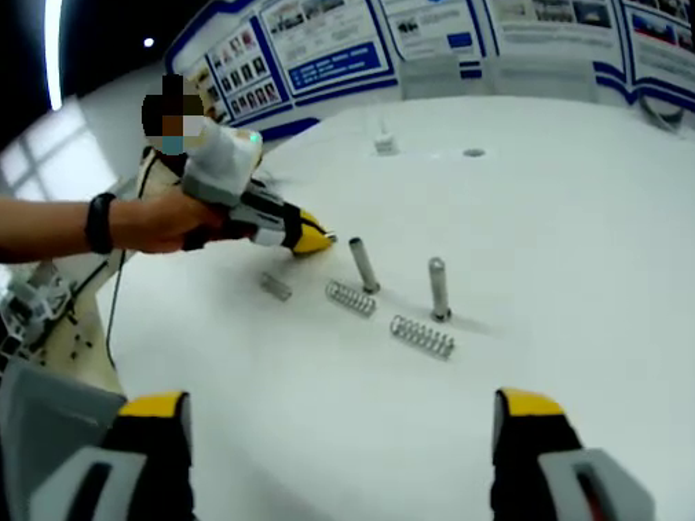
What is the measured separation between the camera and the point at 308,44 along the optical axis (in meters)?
2.08

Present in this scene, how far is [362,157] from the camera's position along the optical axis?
0.57 m

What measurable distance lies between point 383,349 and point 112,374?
2.11 metres

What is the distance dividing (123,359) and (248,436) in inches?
10.24

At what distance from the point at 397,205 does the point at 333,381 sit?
252mm

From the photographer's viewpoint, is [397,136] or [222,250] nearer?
[222,250]

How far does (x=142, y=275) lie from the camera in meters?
0.48

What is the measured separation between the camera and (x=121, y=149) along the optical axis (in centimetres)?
303.9

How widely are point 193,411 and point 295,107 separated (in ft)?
10.08

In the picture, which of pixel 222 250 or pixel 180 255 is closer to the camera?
pixel 222 250

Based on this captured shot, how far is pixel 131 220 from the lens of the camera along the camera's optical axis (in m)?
0.23

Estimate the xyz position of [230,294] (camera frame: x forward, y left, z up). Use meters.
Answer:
(0.335, 0.144, -0.043)

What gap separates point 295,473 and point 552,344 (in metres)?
0.20

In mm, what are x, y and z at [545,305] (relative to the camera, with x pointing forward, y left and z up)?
(193, -161, -37)

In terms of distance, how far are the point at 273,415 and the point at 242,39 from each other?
137.14 inches

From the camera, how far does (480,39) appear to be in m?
1.38

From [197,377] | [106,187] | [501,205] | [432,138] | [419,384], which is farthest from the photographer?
[106,187]

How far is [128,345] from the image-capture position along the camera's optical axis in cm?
31.6

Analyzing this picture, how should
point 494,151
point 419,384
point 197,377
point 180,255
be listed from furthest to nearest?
point 180,255, point 494,151, point 197,377, point 419,384

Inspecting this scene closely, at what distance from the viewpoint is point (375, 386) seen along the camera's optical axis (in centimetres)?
19.3

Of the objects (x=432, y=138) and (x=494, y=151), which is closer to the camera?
(x=494, y=151)

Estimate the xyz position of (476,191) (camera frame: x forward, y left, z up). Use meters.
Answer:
(0.350, -0.172, 0.091)

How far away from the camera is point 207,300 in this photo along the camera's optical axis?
1.125ft
